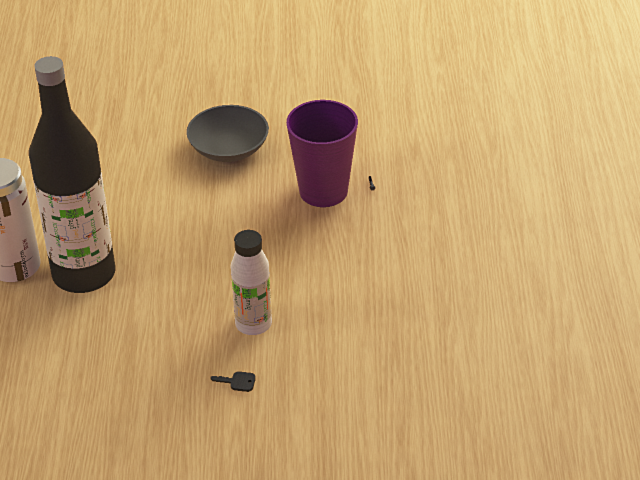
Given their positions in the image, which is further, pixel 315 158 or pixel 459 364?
pixel 315 158

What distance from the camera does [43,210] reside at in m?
1.714

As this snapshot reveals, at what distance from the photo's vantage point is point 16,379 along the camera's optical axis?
1687 millimetres

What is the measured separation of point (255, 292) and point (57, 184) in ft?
0.811

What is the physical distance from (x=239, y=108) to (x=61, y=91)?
0.409 meters

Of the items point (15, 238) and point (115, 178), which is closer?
point (15, 238)

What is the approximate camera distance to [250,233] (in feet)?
5.463

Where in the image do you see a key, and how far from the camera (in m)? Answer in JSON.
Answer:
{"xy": [238, 381], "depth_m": 1.674}

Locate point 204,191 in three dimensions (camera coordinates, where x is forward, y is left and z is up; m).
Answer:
(1.916, 0.145, 0.061)

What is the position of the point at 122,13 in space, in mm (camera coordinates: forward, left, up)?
(2210, 286, 328)

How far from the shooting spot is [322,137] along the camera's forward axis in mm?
1897

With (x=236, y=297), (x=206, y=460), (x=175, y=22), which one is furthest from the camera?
(x=175, y=22)

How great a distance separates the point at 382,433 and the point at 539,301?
0.270 m

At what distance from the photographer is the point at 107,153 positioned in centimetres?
197.5

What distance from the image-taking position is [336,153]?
1.822 metres

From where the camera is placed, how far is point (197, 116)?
6.495 feet

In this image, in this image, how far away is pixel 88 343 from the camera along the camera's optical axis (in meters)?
1.725

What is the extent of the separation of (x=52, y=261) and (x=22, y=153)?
261 mm
